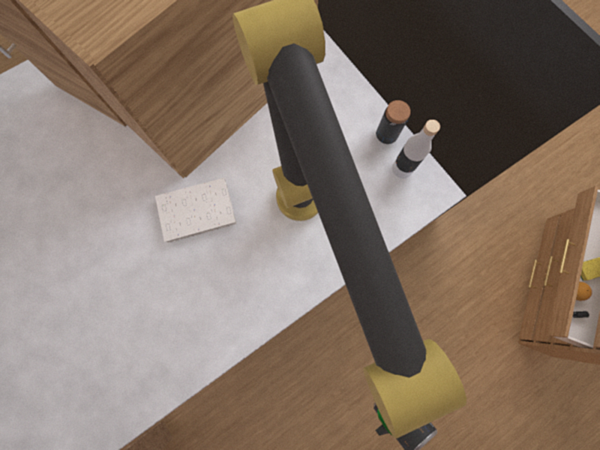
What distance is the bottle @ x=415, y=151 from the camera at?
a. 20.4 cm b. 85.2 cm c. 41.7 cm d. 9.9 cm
b
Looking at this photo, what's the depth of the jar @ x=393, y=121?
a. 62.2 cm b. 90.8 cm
b
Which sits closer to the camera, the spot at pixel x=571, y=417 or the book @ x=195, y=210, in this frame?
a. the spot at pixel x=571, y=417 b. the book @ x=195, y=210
b
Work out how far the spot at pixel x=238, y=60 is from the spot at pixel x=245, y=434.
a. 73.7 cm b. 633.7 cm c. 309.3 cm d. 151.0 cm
d
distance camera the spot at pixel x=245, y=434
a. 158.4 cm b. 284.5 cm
a
